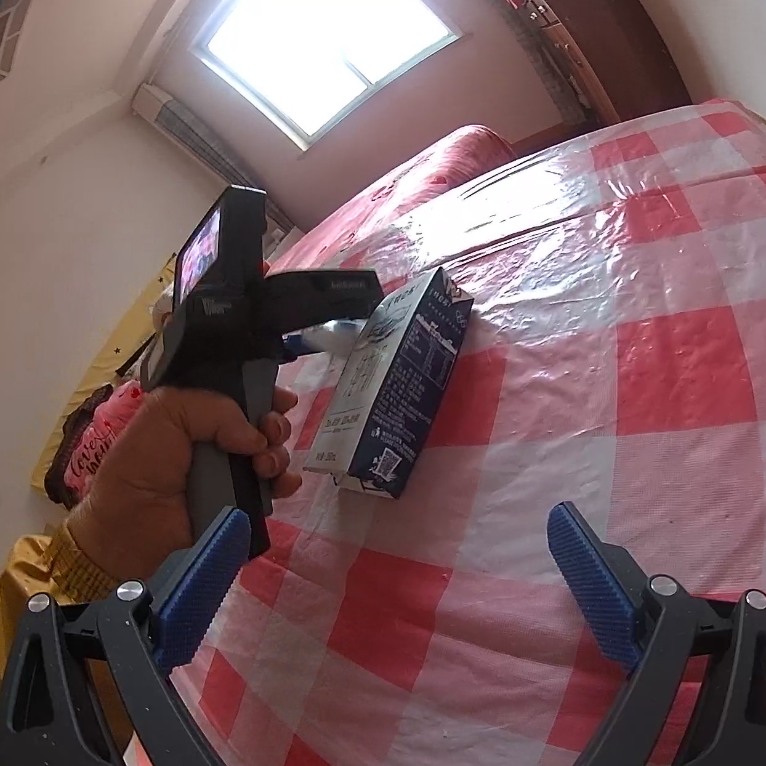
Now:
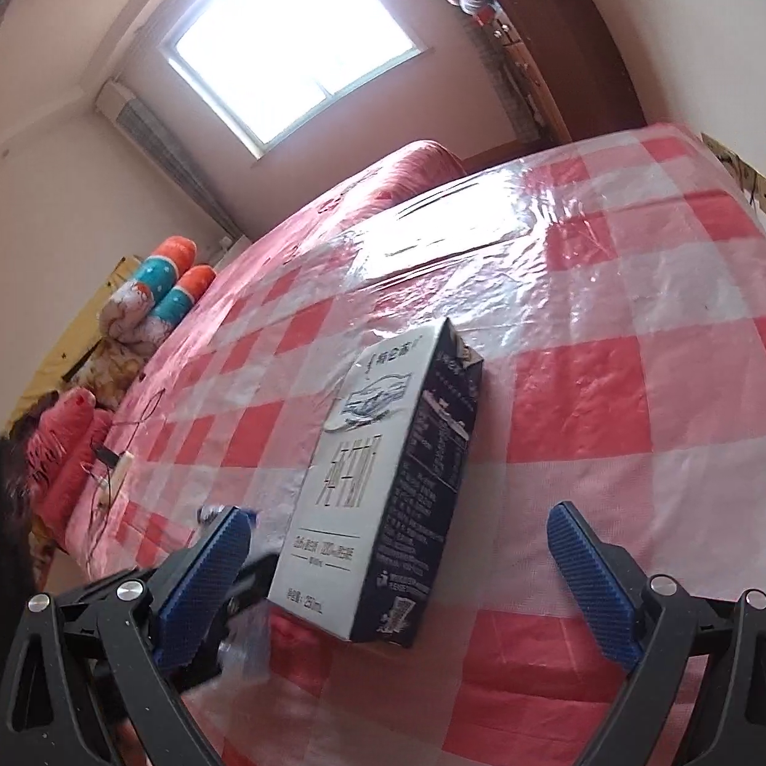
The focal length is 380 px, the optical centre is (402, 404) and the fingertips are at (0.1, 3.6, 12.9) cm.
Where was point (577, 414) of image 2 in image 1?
[682, 383]
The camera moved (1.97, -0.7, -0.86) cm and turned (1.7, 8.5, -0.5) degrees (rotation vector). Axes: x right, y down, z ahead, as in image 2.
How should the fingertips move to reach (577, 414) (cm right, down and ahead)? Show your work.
Same point in image 1: (682, 383)
Lens distortion: too large to triangulate
Depth by eye: about 13.7 cm
Right of the camera: about 6.8 cm
Down from the camera: about 0.4 cm
From the fingertips = (right, down, depth) - fingertips = (6.8, 0.4, 13.7) - (0.1, 3.6, 12.9) = (6.7, -3.2, 0.8) cm
Is that point where the fingertips would close? no
